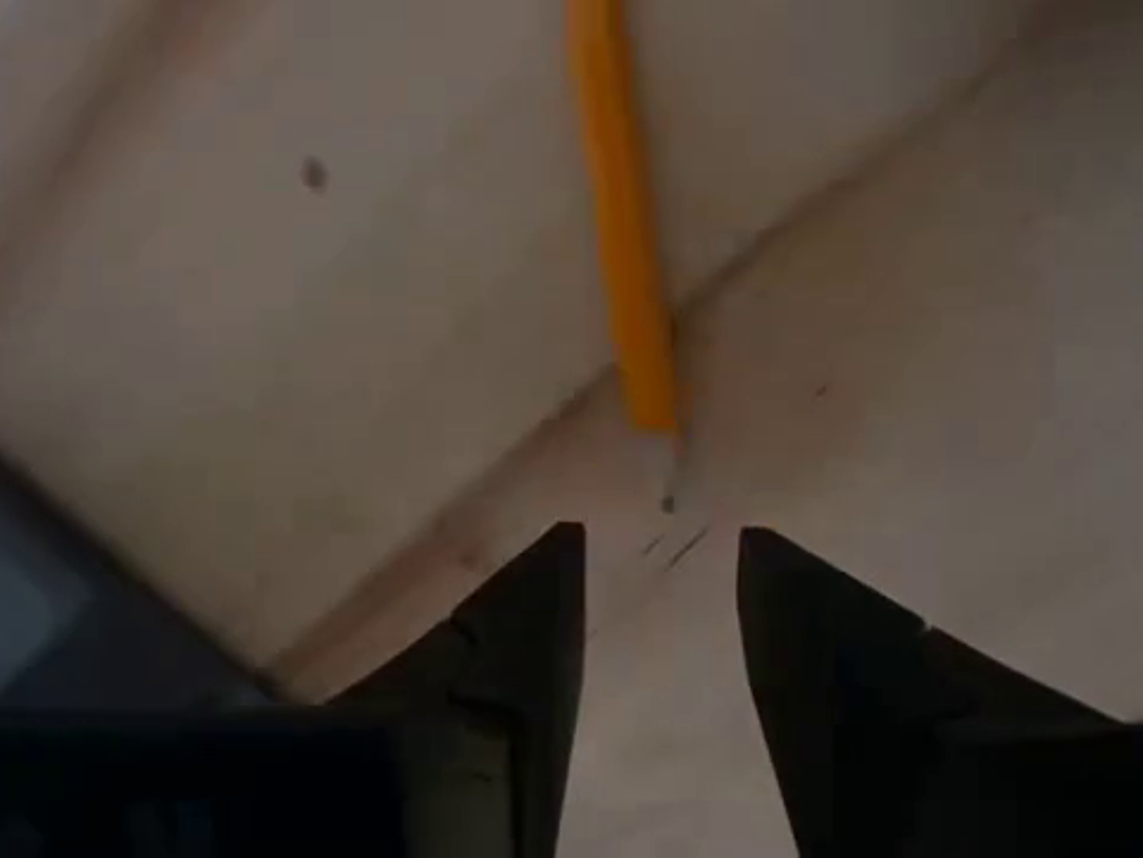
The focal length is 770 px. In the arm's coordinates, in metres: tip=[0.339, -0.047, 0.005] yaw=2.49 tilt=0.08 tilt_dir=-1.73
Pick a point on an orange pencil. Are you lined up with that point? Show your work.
Orange pencil: pixel (622, 218)
Going straight down, the gripper lands at: (668, 520)
Error right in the picture ~ -0.008 m
Error up in the picture ~ 0.048 m
Picture right, in the arm's axes = (cos(yaw), sin(yaw)) = (cos(2.49), sin(2.49)) = (-0.795, 0.606)
Picture up, in the arm's axes = (-sin(yaw), cos(yaw)) = (-0.606, -0.795)
Move = error right * picture right + error up * picture up = -0.008 * (-0.795, 0.606) + 0.048 * (-0.606, -0.795) = (-0.023, -0.043) m
Goal = tip + move = (0.339, -0.047) + (-0.023, -0.043) = (0.316, -0.090) m
Length of the move = sqrt((-0.023)**2 + (-0.043)**2) = 0.049 m
Lined up (within 0.02 m)? 0.049 >= 0.02, so no
